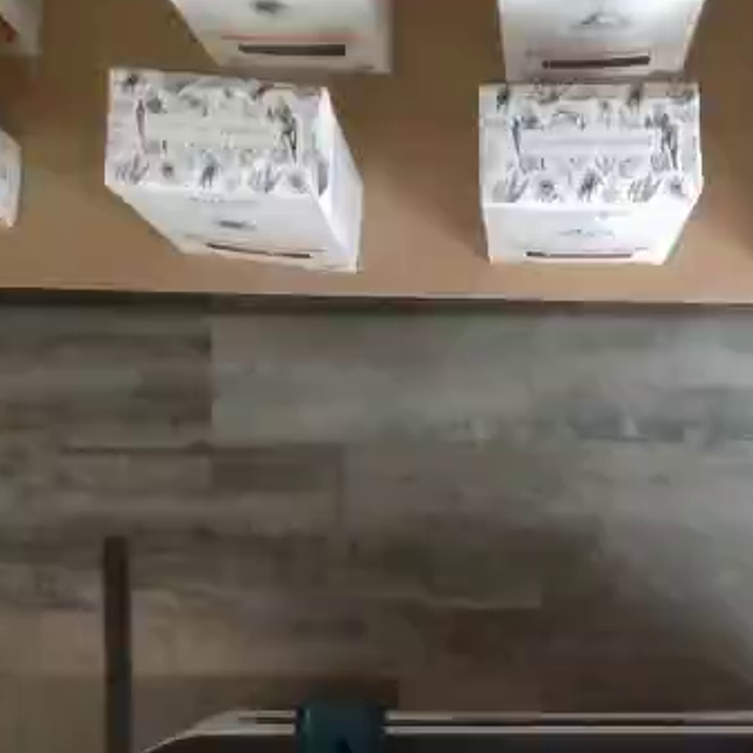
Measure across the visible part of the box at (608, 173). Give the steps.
Physical size ≈ 12.2 cm
Edge pixels: (482, 173), (700, 173)
Size in the image = 700 - 482 = 218 px
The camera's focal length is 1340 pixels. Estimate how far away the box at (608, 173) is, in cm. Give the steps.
Distance = focal length · physical size / size in the image = 1340 · 12.2 / 218 = 75.0 cm
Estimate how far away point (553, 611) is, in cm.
100.4
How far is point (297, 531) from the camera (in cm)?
101.1
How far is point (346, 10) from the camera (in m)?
0.848
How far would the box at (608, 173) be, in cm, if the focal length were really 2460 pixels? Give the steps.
Distance = focal length · physical size / size in the image = 2460 · 12.2 / 218 = 137.7 cm
